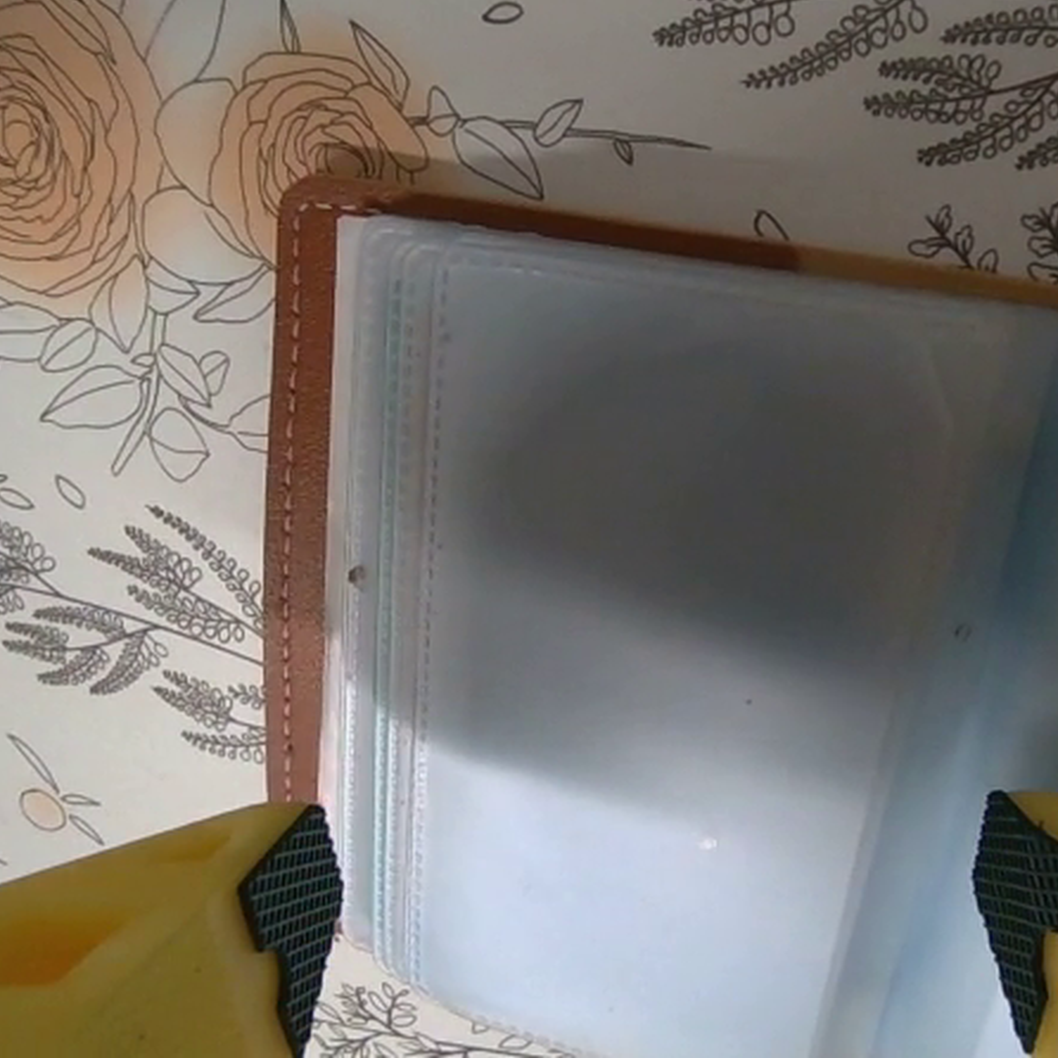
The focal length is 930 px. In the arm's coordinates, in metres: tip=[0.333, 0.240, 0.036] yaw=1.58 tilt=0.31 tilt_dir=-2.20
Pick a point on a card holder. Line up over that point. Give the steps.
Card holder: at (703, 570)
Spot straight below the gripper: (675, 792)
Offset right in the image ≈ 0.003 m
Offset up in the image ≈ 0.026 m
Image right, in the arm's axes = (cos(yaw), sin(yaw)) = (cos(1.58), sin(1.58)) = (-0.009, 1.000)
Image up, in the arm's axes = (-sin(yaw), cos(yaw)) = (-1.000, -0.009)
Move = offset right × image right + offset up × image up = 0.003 × (-0.009, 1.000) + 0.026 × (-1.000, -0.009) = (-0.026, 0.003) m
Target = tip + move = (0.333, 0.240) + (-0.026, 0.003) = (0.307, 0.243) m
Length of the move = √((-0.026)² + 0.003²) = 0.026 m
Lined up before the move (within 0.02 m)? 0.026 ≥ 0.02, so no
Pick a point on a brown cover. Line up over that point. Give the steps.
Brown cover: at (314, 205)
Spot straight below the gripper: (675, 792)
Offset right in the image ≈ -0.045 m
Offset up in the image ≈ 0.062 m
Image right, in the arm's axes = (cos(yaw), sin(yaw)) = (cos(1.58), sin(1.58)) = (-0.009, 1.000)
Image up, in the arm's axes = (-sin(yaw), cos(yaw)) = (-1.000, -0.009)
Move = offset right × image right + offset up × image up = -0.045 × (-0.009, 1.000) + 0.062 × (-1.000, -0.009) = (-0.062, -0.046) m
Target = tip + move = (0.333, 0.240) + (-0.062, -0.046) = (0.271, 0.194) m
Length of the move = √((-0.062)² + (-0.046)²) = 0.077 m
Lined up before the move (within 0.02 m)? 0.077 ≥ 0.02, so no
